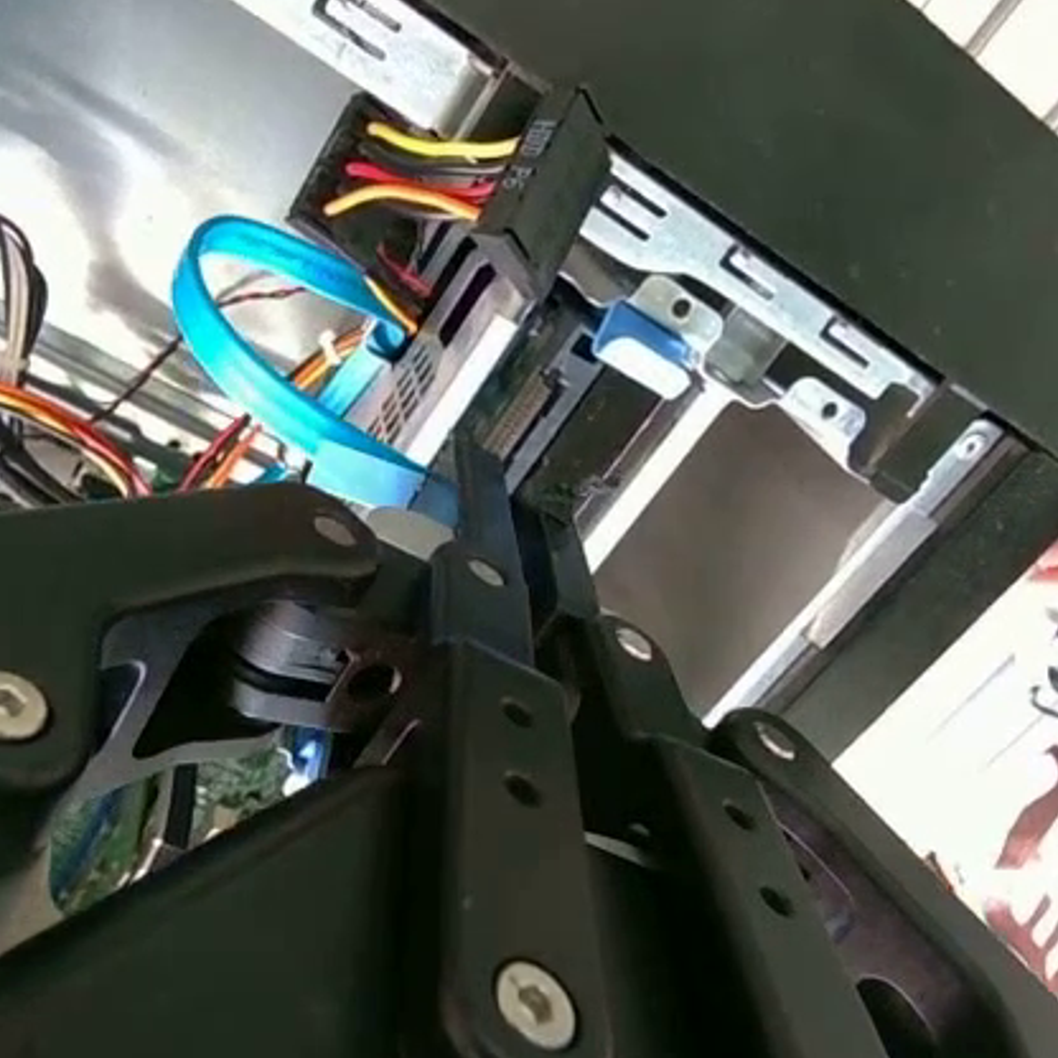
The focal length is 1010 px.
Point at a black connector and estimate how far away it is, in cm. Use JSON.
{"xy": [525, 179], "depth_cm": 12.8}
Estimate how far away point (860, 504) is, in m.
0.200
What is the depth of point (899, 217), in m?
0.151
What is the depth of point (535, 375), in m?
0.184
